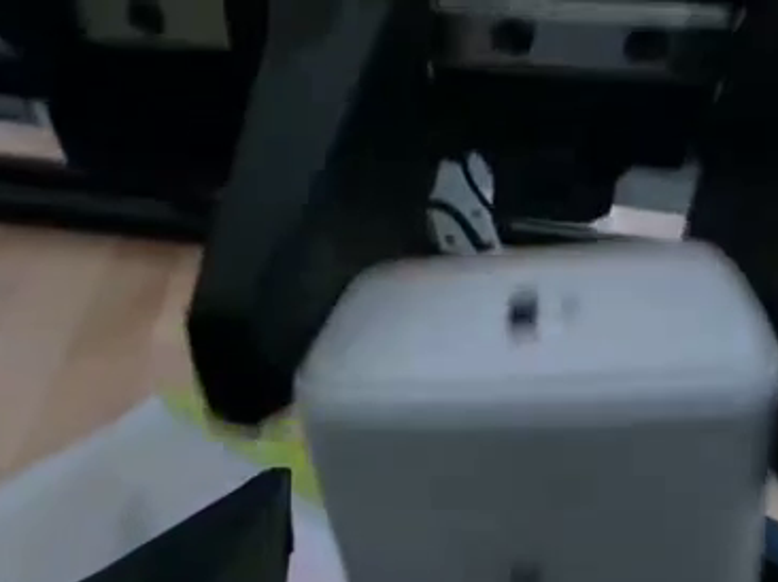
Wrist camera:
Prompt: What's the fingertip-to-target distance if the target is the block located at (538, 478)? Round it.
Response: 2 inches

